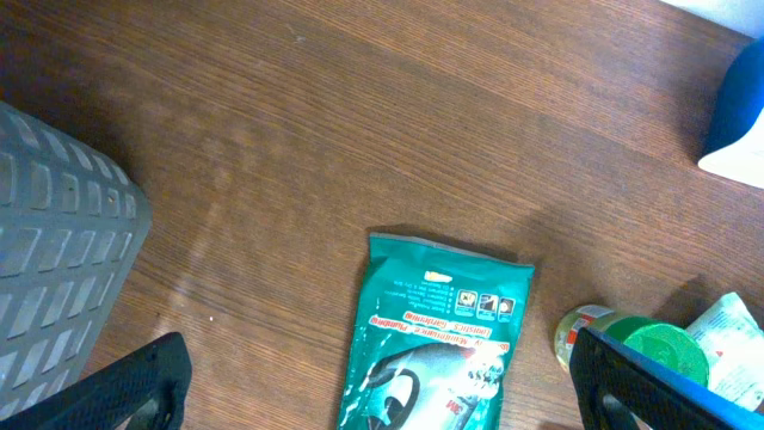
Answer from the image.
Query: In the camera view, does sliding the green packet near (444, 294) toward the green-lidded jar mean moving it right or left?
Result: right
Query: If the two vertical halves of the frame changed places, would the white packet near (728, 335) be found to the left of the centre line?
Result: yes
Query: Suppose the image is rotated so its right edge becomes the top edge. Would the green packet near (444, 294) be below or above the green-lidded jar?
Result: below
Query: Of two statements, 'the white packet near (728, 335) is left of the centre' and 'the white packet near (728, 335) is right of the centre', which is true, the first or the second?
Result: the second
